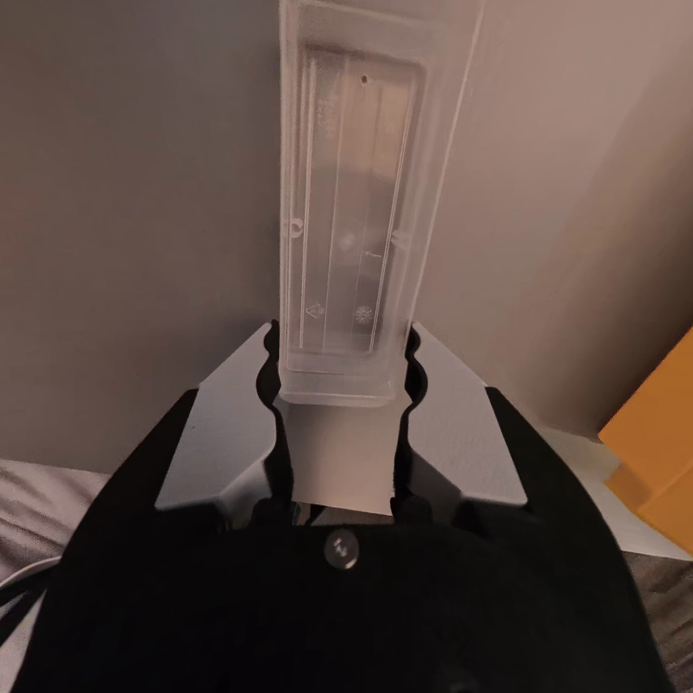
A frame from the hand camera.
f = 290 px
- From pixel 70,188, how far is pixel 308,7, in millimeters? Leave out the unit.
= 120
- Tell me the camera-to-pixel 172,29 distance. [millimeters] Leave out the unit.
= 106
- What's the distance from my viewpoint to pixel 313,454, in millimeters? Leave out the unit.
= 205
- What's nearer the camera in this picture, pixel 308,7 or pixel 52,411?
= pixel 308,7
